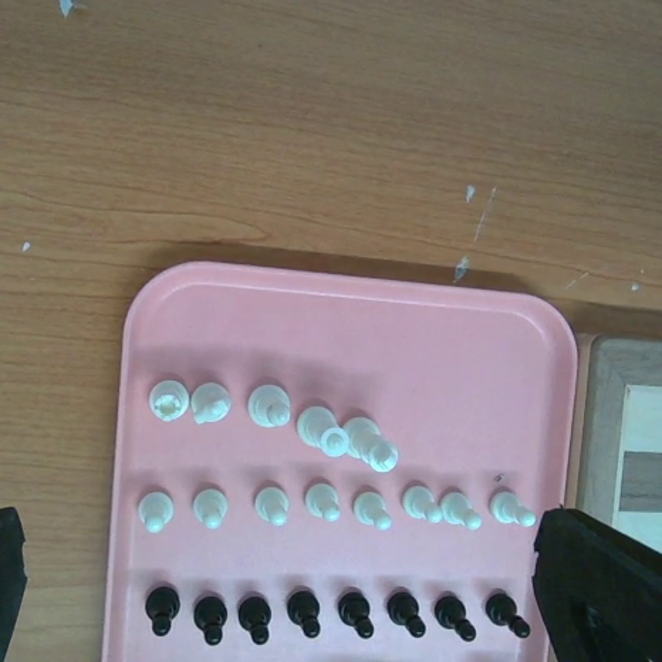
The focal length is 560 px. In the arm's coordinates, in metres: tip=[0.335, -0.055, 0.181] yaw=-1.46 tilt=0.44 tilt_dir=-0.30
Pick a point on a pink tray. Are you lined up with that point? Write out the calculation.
Pink tray: at (462, 372)
Going straight down, the gripper lands at: (215, 411)
Gap right in the image ≈ 0.123 m
Gap up in the image ≈ 0.014 m
Image right, in the arm's axes = (cos(yaw), sin(yaw)) = (cos(-1.46), sin(-1.46)) = (0.111, -0.994)
Image up, in the arm's axes = (-sin(yaw), cos(yaw)) = (0.994, 0.111)
Move = gap right · image right + gap up · image up = 0.123 · (0.111, -0.994) + 0.014 · (0.994, 0.111) = (0.028, -0.121) m
Goal = tip + move = (0.335, -0.055) + (0.028, -0.121) = (0.363, -0.176) m
Length of the move = √(0.028² + (-0.121)²) = 0.124 m
Lined up (within 0.02 m)? 0.124 ≥ 0.02, so no
